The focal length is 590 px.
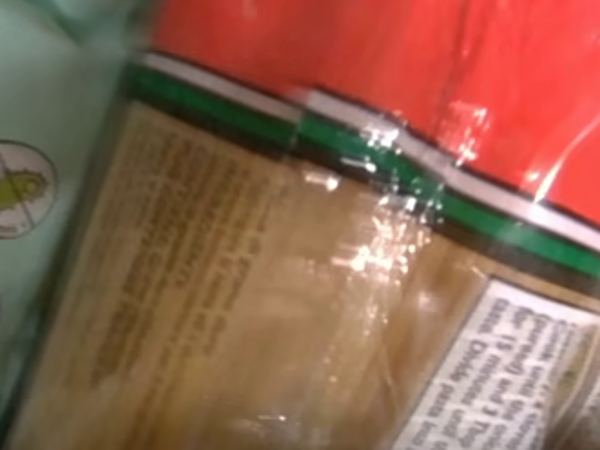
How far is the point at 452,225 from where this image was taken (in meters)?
0.07

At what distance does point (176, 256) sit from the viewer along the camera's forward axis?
62mm

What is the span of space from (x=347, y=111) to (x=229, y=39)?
0.57 inches

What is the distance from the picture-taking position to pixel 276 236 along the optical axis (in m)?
0.06

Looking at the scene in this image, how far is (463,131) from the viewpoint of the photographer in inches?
2.57

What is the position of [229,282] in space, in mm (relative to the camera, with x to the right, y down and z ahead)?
(-8, 6, 62)

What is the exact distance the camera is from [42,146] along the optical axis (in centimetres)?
7.9

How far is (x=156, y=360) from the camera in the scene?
62mm

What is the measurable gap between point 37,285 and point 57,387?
0.92 inches

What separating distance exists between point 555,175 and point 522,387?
24 mm

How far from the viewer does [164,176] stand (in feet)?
0.21

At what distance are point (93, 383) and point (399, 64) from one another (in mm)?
48

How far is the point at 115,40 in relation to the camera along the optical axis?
3.08 inches

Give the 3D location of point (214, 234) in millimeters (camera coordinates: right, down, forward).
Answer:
(-9, 1, 62)

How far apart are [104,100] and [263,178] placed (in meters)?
0.03

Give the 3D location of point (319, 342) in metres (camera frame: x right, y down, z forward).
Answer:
(0.002, 0.013, 0.064)

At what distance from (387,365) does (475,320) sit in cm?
1.1

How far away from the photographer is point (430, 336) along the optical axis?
0.07 m
